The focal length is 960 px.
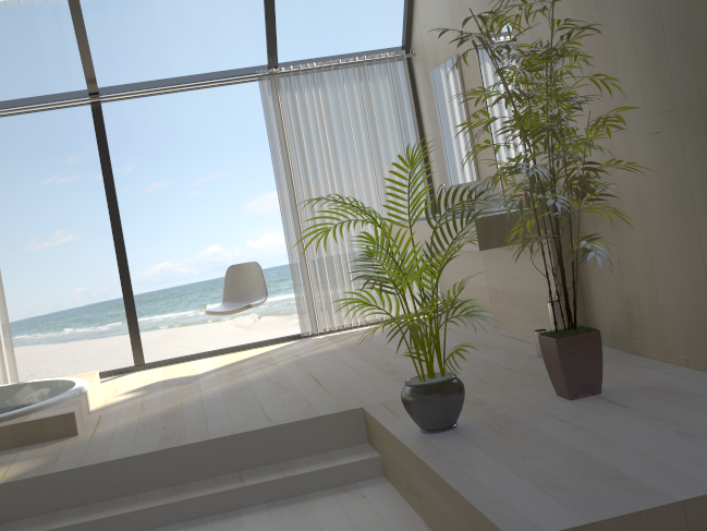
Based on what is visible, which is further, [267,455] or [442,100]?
[442,100]

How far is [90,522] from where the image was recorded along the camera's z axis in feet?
13.5

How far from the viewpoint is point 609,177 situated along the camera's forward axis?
15.2ft

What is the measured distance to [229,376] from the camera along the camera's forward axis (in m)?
6.28

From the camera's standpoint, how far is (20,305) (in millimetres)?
16675

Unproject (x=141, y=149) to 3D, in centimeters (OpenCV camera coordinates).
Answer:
(-383, -208, 1732)

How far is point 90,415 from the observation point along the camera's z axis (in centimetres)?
570

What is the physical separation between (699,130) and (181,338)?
14.6 m

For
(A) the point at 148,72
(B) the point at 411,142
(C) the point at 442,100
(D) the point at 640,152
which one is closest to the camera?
(D) the point at 640,152

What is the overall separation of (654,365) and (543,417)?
33.8 inches

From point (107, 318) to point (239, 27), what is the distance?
18.9 feet

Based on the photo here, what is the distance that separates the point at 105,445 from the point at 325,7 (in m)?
13.9

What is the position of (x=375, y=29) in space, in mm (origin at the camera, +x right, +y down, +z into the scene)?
(399, -4312, 17439)

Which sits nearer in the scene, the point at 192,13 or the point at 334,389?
the point at 334,389

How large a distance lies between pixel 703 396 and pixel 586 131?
1120mm

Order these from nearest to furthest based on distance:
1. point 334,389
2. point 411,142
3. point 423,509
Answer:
point 423,509
point 334,389
point 411,142

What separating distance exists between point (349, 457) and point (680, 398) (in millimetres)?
1487

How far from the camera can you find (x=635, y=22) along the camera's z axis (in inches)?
162

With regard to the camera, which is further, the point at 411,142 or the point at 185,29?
the point at 185,29

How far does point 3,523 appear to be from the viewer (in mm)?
4319

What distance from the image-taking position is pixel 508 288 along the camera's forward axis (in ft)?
19.6

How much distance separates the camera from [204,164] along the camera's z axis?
57.4 feet

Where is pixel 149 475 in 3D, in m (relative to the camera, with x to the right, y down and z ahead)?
(-0.92, 0.95, 4.43)
